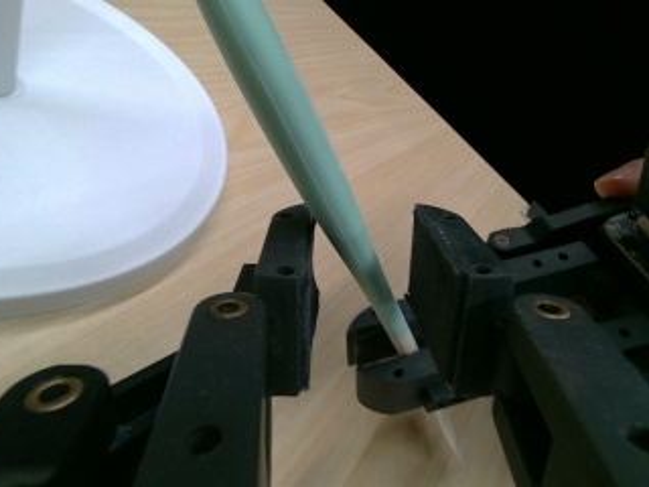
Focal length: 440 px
Need the camera-distance difference: point (631, 262) minus the green shaft at (311, 161).

Approx. 6.1 centimeters

Which is nearer to us in this shot, point (128, 207) or point (11, 364)?

Point (11, 364)

From where this photo was taken, how far away is point (110, 319)?

Approx. 16.5 centimeters

